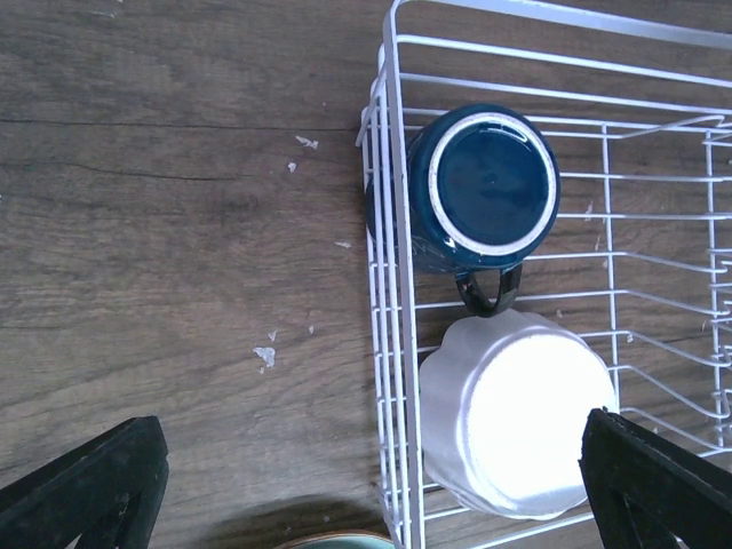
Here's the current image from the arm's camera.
does the spot at pixel x=564, y=164 sit closer to the lens than the spot at pixel x=221, y=219 does
nope
Checking: how far is the spot at pixel x=321, y=223 from my camera right now? Answer in metres. Answer in a sentence.
It's roughly 0.295 m from the lens.
Pick the nearer of the spot at pixel x=153, y=510 and the spot at pixel x=336, y=413. Tell me briefly.
The spot at pixel x=153, y=510, it seems.
What depth does the camera see the spot at pixel x=81, y=30 at? Answer in metres. Tell me briefly.
0.253 m.
From where this photo was taken, how far away is the spot at pixel x=205, y=56? Answer in metres. Tell me briefly.
0.274 m or so.
